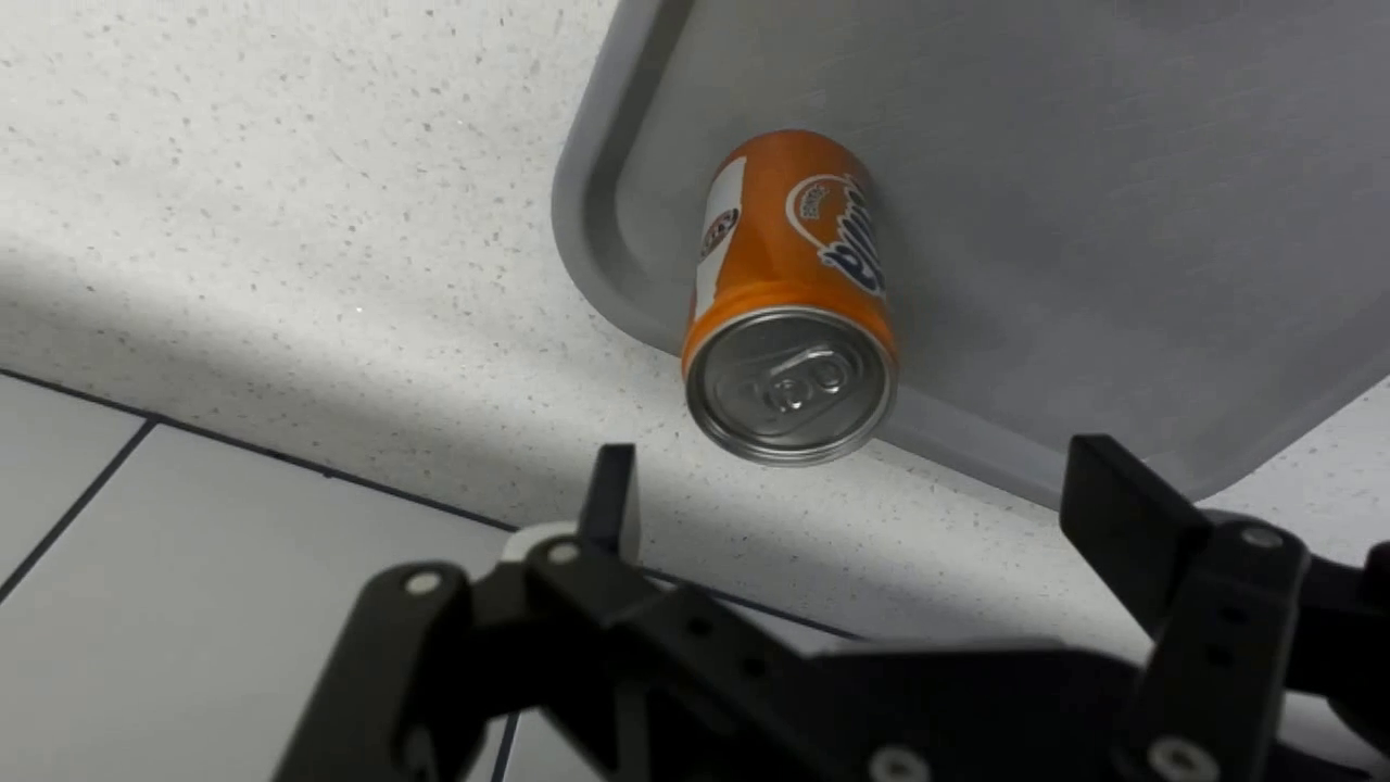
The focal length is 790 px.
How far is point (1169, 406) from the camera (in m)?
0.329
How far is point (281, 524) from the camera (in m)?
0.368
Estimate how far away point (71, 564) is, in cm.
32.2
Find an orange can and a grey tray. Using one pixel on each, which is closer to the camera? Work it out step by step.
Orange can: pixel (788, 354), depth ~ 19.7 cm
Grey tray: pixel (1126, 153), depth ~ 26.2 cm
Comparison: 19.7 < 26.2
Answer: orange can
